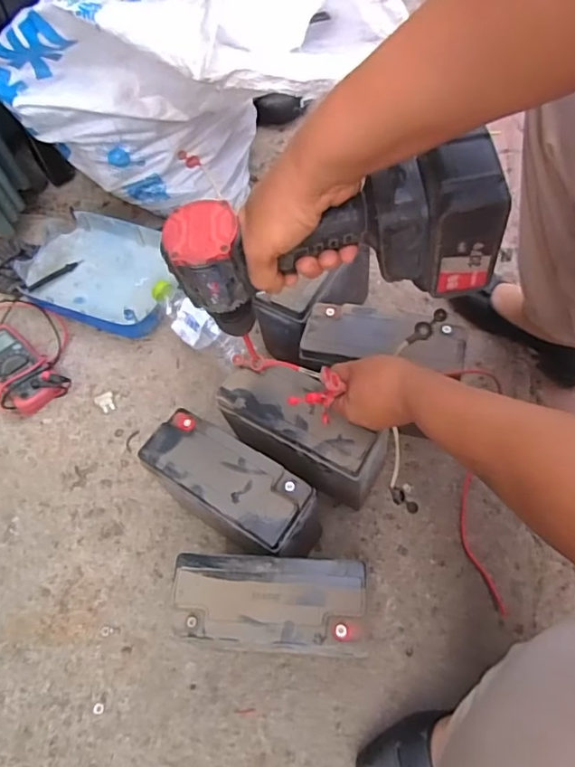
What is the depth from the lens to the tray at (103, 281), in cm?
84.4
